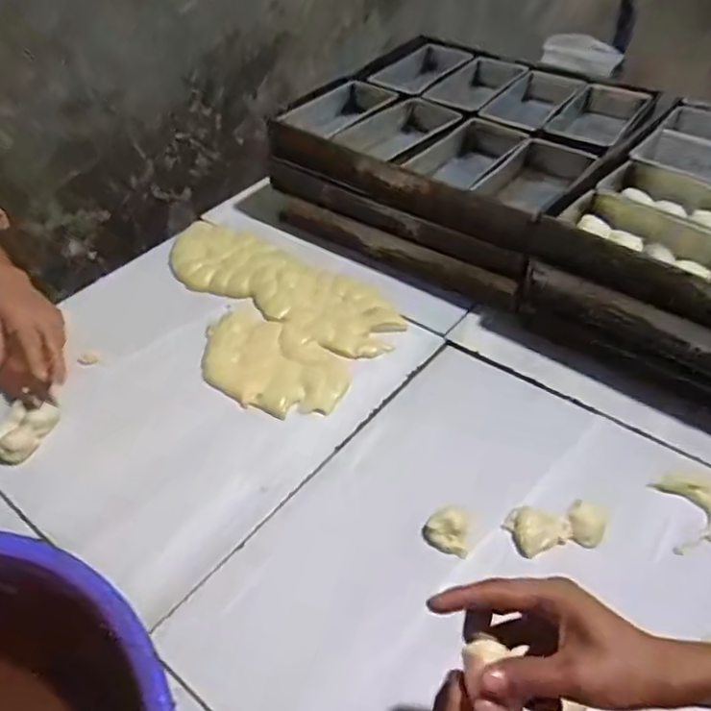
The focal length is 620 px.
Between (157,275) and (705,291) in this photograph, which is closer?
(705,291)

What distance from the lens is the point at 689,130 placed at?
37.32 inches

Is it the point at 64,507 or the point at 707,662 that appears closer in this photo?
the point at 707,662

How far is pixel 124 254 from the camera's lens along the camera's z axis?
1.455m

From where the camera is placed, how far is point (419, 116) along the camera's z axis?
3.713 feet

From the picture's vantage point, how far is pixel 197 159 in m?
1.501

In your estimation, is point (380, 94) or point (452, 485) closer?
point (452, 485)

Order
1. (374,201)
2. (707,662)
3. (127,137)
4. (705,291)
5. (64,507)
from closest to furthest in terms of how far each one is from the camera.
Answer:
1. (707,662)
2. (705,291)
3. (64,507)
4. (374,201)
5. (127,137)

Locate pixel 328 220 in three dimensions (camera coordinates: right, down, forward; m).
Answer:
(-0.045, -0.222, 1.025)

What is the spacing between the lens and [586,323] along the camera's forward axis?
2.600ft

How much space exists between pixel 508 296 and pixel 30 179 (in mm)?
963

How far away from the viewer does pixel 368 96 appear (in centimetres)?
111.2

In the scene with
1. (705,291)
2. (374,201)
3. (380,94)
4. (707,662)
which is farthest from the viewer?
(380,94)

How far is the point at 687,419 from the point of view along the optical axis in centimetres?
74.6

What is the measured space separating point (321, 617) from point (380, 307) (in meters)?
0.429

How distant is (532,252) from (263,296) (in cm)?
38.4

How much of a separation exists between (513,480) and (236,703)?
0.452 metres

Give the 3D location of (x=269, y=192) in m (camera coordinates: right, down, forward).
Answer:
(-0.149, -0.281, 1.077)

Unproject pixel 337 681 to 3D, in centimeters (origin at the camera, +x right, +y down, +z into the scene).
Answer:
(-2.3, 42.9, 82.0)

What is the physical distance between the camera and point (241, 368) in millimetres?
803

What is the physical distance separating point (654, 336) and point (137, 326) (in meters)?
0.668

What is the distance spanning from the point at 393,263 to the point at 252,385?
329 mm

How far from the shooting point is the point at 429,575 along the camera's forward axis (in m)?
0.846
